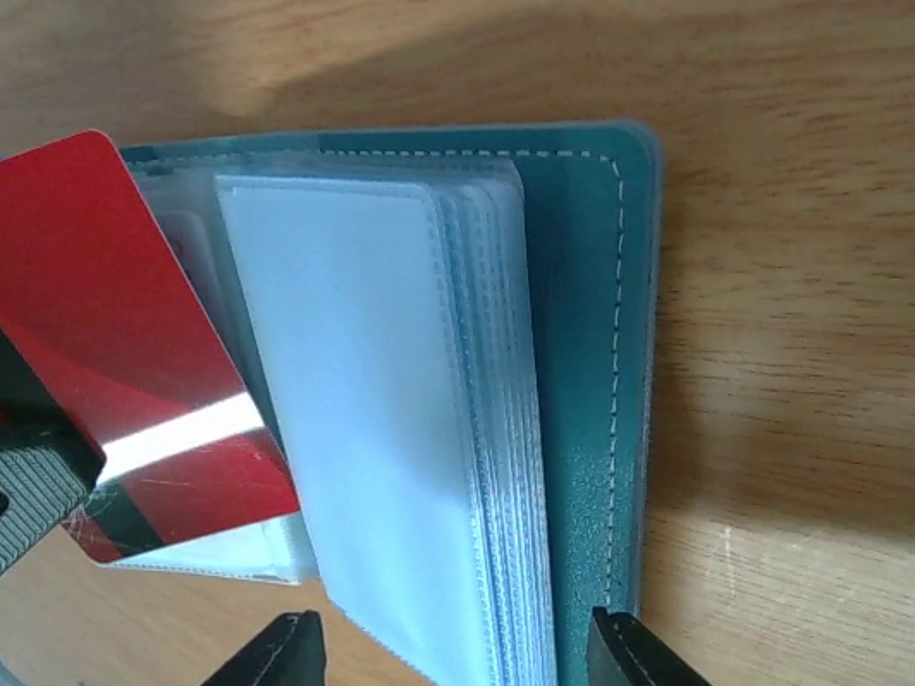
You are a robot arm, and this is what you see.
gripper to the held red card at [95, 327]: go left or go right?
Left.
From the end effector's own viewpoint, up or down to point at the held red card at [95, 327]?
Up.
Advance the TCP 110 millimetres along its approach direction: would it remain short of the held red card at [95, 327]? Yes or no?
No.
